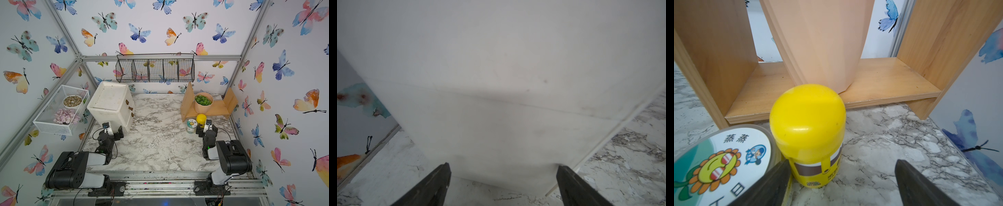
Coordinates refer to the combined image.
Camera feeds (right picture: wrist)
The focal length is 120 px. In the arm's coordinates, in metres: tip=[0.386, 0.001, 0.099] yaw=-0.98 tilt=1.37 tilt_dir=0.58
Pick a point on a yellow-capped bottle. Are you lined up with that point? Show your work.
Yellow-capped bottle: pixel (807, 121)
Going straight down, the gripper lands at: (835, 201)
Gap right in the picture: about -0.029 m
Gap up in the picture: about 0.019 m
Picture right, in the arm's axes = (cos(yaw), sin(yaw)) = (cos(-0.98), sin(-0.98)) = (0.557, -0.830)
Picture up, in the arm's axes = (-sin(yaw), cos(yaw)) = (0.830, 0.557)
Move = gap right * picture right + gap up * picture up = -0.029 * (0.557, -0.830) + 0.019 * (0.830, 0.557) = (0.000, 0.035) m
Goal = tip + move = (0.386, 0.001) + (0.000, 0.035) = (0.386, 0.036) m
Length of the move = sqrt(0.000^2 + 0.035^2) = 0.035 m
Lined up (within 0.02 m)? 0.035 >= 0.02, so no
